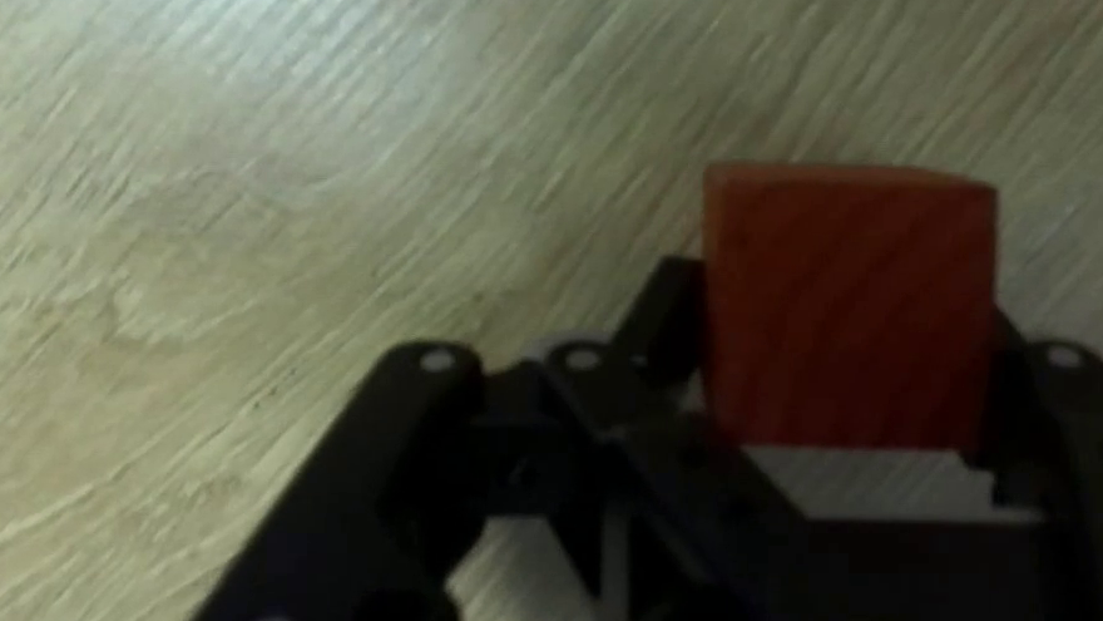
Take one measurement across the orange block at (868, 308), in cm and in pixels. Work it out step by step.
Real size ≈ 4.1 cm
Endpoints: (705, 303), (996, 312)
Size in the image = √((996 − 705)² + (312 − 303)²) = 291 px
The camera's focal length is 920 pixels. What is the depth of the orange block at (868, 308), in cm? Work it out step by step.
Depth = focal length × real size / size in the image = 920 × 4.1 / 291 = 13.0 cm
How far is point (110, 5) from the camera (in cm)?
14.7
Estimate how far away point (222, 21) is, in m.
0.150
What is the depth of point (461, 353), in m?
0.121
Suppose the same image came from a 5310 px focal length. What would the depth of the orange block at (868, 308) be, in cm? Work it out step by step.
Depth = focal length × real size / size in the image = 5310 × 4.1 / 291 = 74.8 cm
